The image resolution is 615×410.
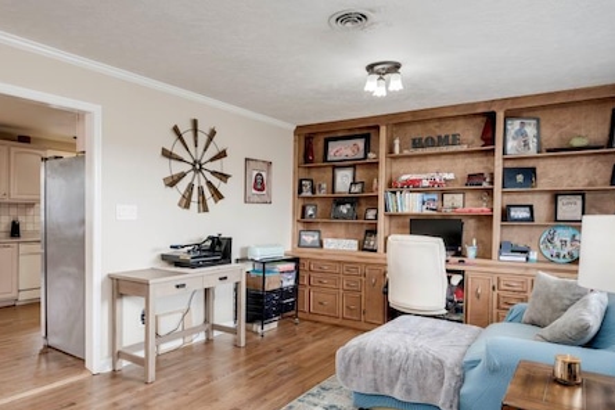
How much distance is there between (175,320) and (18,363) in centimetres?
132

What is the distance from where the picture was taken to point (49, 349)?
12.2ft

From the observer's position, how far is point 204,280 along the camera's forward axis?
12.1 feet

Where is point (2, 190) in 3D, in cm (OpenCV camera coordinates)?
(-406, -19, 544)

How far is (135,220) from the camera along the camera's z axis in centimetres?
360

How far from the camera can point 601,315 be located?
2.56 m

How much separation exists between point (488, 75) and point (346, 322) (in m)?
2.86

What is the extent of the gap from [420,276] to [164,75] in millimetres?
2682

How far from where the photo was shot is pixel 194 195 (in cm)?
424

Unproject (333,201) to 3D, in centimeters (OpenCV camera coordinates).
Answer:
(30, -4, 572)

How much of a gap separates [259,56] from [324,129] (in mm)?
2478

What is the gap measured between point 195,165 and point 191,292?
1.24 m

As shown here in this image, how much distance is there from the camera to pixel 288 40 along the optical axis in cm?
289

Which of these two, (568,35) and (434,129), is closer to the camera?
(568,35)

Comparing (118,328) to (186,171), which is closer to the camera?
(118,328)

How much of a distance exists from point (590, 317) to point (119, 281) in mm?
3018

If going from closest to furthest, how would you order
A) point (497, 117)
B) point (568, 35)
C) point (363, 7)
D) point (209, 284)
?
point (363, 7) < point (568, 35) < point (209, 284) < point (497, 117)

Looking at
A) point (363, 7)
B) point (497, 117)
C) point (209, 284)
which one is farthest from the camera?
point (497, 117)

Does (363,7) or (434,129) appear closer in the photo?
(363,7)

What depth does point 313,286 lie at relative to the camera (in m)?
5.22

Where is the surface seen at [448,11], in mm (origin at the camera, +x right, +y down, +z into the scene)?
(757, -1060, 2542)

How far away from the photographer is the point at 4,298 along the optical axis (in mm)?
5233

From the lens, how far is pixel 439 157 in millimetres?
5110
